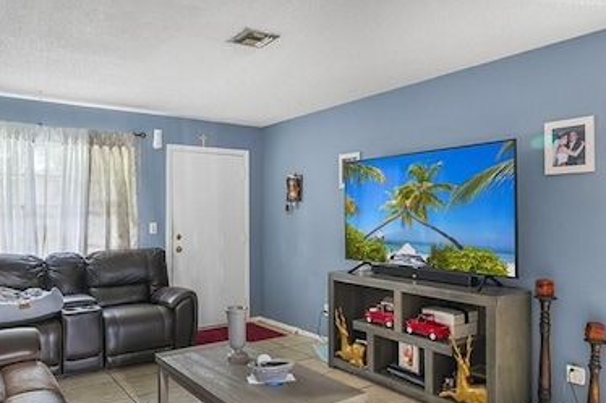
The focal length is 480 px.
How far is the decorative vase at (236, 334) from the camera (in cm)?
273.0
